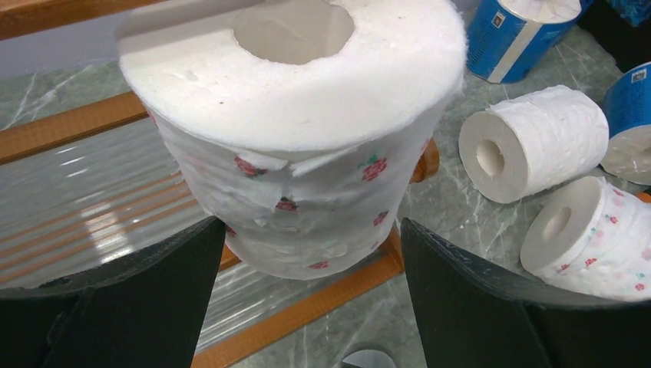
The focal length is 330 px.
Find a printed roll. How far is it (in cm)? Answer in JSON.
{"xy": [627, 101], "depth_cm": 38.2}
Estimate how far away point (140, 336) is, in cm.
8.3
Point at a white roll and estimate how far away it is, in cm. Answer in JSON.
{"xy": [532, 141], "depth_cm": 31.3}
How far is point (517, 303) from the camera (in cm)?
6.1
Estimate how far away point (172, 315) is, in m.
0.100
